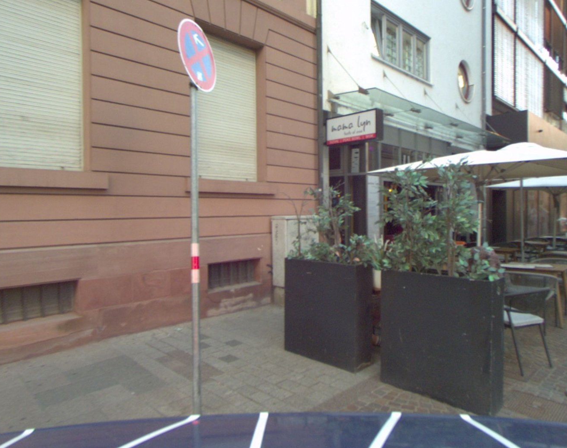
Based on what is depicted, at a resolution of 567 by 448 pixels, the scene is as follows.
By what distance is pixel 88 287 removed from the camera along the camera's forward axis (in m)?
4.19

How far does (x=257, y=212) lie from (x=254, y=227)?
23 centimetres

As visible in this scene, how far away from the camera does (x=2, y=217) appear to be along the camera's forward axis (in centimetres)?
363

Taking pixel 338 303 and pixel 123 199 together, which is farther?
pixel 123 199

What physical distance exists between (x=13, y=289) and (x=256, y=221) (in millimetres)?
3272

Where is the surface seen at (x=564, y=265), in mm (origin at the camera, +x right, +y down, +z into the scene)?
(5019, 733, 7305)

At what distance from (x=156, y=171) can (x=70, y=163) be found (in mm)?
948

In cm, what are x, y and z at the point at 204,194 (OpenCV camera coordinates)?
(-108, -40, 521)

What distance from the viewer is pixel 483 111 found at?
43.0 feet

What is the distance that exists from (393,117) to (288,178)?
151 inches

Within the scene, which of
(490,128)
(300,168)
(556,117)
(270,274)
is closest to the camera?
(270,274)

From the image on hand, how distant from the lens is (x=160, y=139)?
480 cm

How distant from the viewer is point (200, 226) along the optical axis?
5.29m

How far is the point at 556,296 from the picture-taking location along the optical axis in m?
4.94

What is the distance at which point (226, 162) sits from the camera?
579 cm

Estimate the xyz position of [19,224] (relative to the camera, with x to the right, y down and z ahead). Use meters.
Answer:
(-2.62, 0.00, 3.73)

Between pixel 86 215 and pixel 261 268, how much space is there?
2706mm

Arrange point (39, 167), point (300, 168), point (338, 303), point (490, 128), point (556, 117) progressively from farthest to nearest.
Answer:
point (556, 117) → point (490, 128) → point (300, 168) → point (39, 167) → point (338, 303)

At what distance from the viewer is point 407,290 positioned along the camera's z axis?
10.7 feet

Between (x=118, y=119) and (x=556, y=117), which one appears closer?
(x=118, y=119)

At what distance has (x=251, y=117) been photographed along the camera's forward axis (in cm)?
618

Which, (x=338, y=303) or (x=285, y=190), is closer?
(x=338, y=303)

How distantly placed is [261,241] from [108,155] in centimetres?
263
